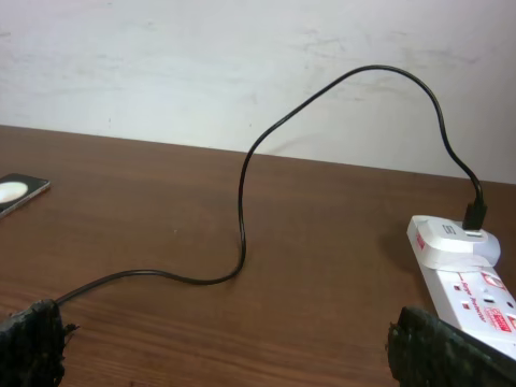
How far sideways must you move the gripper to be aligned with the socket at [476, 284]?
right 9 in

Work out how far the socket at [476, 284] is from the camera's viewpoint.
~13 in

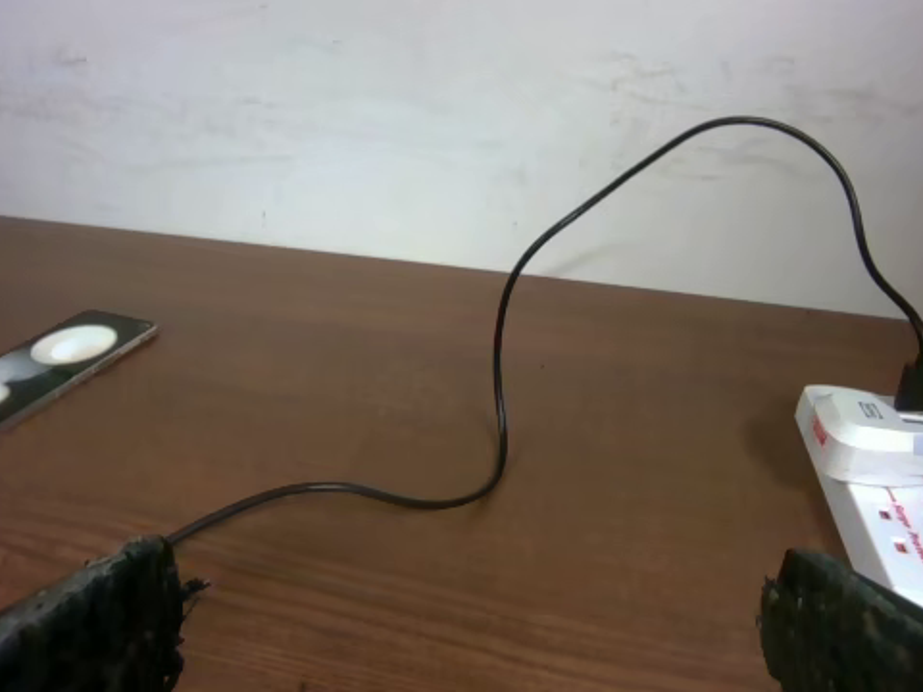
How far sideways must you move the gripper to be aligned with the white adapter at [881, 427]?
right 8 in

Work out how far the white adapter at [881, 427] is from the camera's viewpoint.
~13 in

